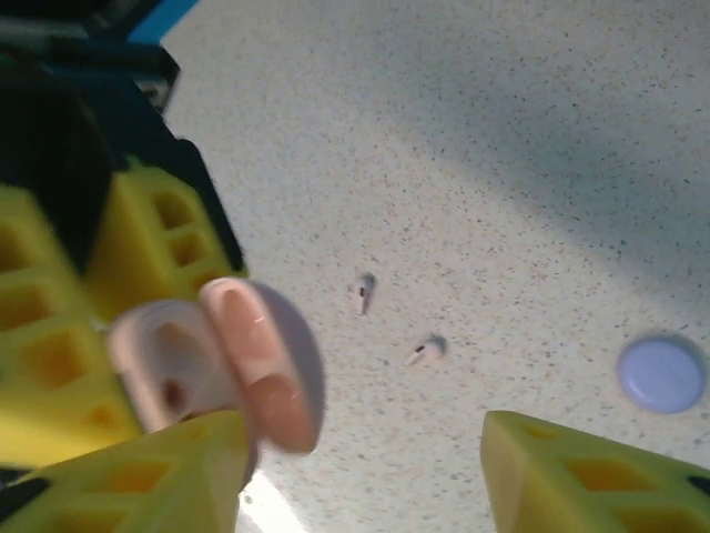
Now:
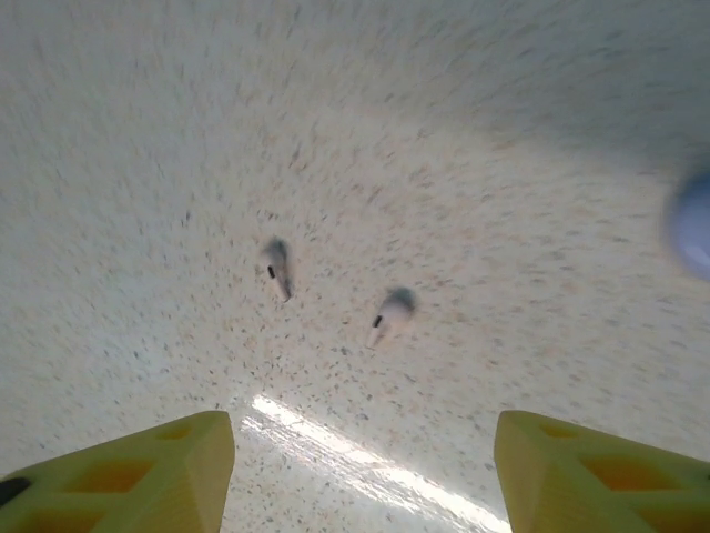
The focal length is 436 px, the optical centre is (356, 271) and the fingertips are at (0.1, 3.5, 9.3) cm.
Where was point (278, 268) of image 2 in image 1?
[366, 292]
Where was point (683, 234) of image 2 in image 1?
[628, 371]
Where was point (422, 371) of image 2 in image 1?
[433, 395]
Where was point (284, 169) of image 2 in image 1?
[395, 234]
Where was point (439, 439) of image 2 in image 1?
[427, 446]
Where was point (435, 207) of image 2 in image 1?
[482, 295]
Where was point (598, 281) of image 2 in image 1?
[568, 380]
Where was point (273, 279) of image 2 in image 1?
[361, 297]
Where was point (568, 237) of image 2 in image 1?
[559, 346]
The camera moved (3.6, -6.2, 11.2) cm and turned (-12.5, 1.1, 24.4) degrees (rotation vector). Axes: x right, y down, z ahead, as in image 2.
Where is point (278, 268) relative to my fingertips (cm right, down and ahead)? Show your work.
Same point in image 1: (366, 292)
Lens distortion: small
Corrected for the turn = (366, 292) rotated by (12.5, -1.1, -24.4) degrees = (346, 195)
Parallax in y = 195 - 268 = -73 px
Pixels from centre = 195 - 271 = -76 px
Depth = (focal length * move down - pixels from centre * move ahead) / parallax = (436 * (-6.2) - (-76) * 11.2) / (-73) = (-2703.2 - (-851.2)) / (-73) = -1852 / (-73) = 25.4 cm
Right of the camera = (x - centre x) * depth / focal length = (278 - 356) * 25.4 / 436 = -4.5 cm
Down from the camera = (y - centre y) * depth / focal length = (268 - 271) * 25.4 / 436 = -0.2 cm
From the fingertips = (right, down, depth) - fingertips = (-4.5, -0.2, 25.4) - (0.1, 3.5, 9.3) = (-4.6, -3.7, 16.1) cm
Between the fingers? no
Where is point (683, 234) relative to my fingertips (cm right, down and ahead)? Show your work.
Same point in image 1: (628, 371)
Lens distortion: small
Corrected for the turn = (628, 371) rotated by (12.5, -1.1, -24.4) degrees = (614, 159)
Parallax in y = 159 - 234 = -75 px
Pixels from centre = 159 - 271 = -112 px
Depth = (focal length * move down - pixels from centre * move ahead) / parallax = (436 * (-6.2) - (-112) * 11.2) / (-75) = (-2703.2 - (-1254.4)) / (-75) = -1448.8 / (-75) = 19.3 cm
Right of the camera: about 14.7 cm
Down from the camera: about -1.6 cm
From the fingertips = (right, down, depth) - fingertips = (14.7, -1.6, 19.3) - (0.1, 3.5, 9.3) = (14.6, -5.1, 10.0) cm
Between the fingers? no
